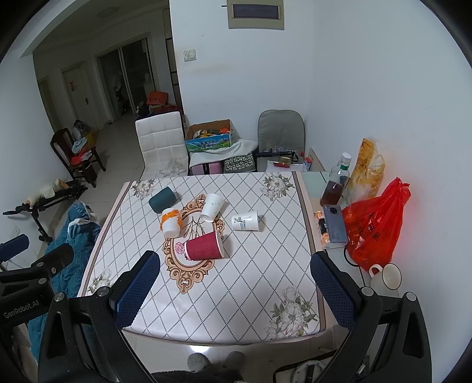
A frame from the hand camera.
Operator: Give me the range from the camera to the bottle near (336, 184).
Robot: Around 611 mm.
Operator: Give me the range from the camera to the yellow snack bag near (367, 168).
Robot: Around 508 mm.
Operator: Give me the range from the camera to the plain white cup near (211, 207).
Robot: Around 653 mm.
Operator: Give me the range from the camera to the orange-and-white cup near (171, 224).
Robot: Around 601 mm.
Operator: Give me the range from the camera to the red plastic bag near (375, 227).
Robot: Around 437 mm.
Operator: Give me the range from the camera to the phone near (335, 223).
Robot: Around 559 mm.
